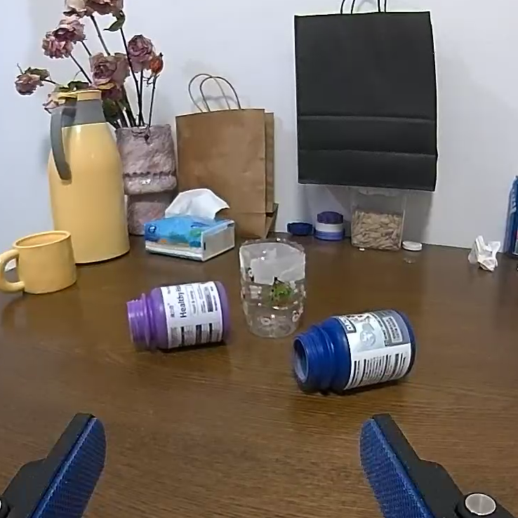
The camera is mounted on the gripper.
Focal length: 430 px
[request] To bring the purple bottle @ x=178, y=315 to the blue bottle @ x=354, y=352, is the motion to the right or to the left in the image?
[reply] right
[request] Hey, can you tell me if the blue bottle @ x=354, y=352 is narrower than 4 cm? Return a boolean.
[reply] False
[request] With fingers that open to 3 cm, is the purple bottle @ x=178, y=315 too wide for the gripper to close around it? Return a boolean.
[reply] True
